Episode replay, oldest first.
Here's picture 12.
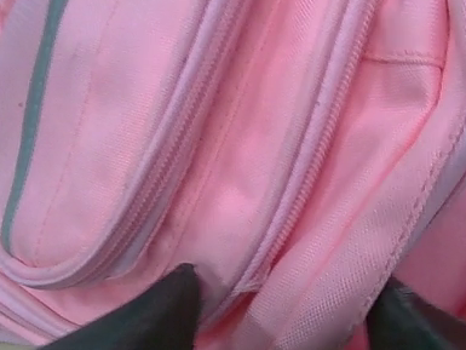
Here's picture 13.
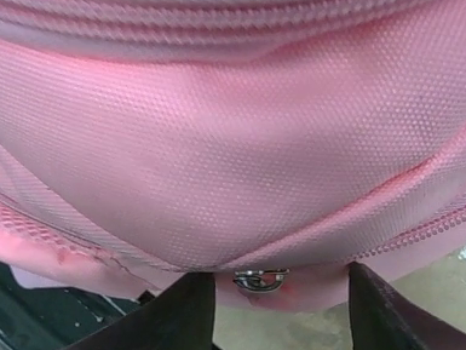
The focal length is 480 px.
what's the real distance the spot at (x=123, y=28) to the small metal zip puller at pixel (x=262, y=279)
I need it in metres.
About 0.073 metres.
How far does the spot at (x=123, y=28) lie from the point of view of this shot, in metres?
About 0.080 metres.
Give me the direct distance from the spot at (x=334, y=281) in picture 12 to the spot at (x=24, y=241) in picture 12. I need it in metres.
About 0.110 metres.
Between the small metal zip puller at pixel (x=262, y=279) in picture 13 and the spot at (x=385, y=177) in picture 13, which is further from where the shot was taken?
The small metal zip puller at pixel (x=262, y=279) in picture 13.
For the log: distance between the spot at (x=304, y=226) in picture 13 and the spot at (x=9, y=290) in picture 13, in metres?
About 0.207 metres.
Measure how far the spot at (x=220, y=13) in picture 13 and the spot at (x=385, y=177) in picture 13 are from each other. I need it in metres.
About 0.042 metres.
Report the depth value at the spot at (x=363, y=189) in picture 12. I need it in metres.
About 0.113 metres.
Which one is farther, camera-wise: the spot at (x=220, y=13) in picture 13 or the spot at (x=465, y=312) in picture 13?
The spot at (x=465, y=312) in picture 13.
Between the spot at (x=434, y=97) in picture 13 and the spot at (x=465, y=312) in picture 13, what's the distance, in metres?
About 0.155 metres.
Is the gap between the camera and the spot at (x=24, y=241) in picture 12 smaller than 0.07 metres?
No.
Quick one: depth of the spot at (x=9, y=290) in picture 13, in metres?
About 0.252 metres.
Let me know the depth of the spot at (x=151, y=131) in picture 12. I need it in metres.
About 0.135 metres.
